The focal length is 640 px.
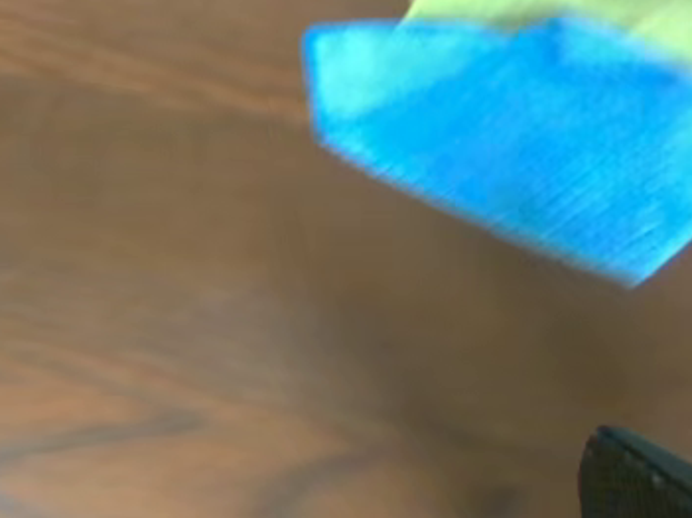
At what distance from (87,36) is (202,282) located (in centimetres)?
18.6

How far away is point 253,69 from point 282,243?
123 mm

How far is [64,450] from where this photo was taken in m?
0.284

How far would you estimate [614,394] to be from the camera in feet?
1.149

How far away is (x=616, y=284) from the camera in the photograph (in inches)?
14.90

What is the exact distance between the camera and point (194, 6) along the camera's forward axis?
41.1 centimetres

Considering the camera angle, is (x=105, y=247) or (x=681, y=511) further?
(x=105, y=247)

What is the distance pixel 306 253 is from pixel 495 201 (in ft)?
0.371

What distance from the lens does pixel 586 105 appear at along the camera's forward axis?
15.13 inches

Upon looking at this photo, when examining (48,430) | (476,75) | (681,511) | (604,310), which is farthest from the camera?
(476,75)

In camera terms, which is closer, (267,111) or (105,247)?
(105,247)

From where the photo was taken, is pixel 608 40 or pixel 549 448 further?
pixel 608 40

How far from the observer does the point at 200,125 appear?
37.3 cm

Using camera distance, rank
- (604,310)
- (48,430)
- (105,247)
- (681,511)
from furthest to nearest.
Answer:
(604,310), (105,247), (48,430), (681,511)

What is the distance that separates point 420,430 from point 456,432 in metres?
0.018

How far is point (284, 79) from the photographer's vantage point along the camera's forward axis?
39.9 cm

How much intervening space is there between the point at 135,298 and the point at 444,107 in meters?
0.215

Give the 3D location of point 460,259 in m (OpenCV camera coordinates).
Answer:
(0.062, 0.000, 0.368)

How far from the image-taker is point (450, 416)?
1.076 ft

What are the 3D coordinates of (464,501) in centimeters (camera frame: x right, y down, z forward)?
(5.4, 11.4, 31.2)

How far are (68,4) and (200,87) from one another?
0.110 m

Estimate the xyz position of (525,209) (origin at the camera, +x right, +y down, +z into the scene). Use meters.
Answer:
(0.099, -0.028, 0.375)

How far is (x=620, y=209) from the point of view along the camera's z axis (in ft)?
1.214
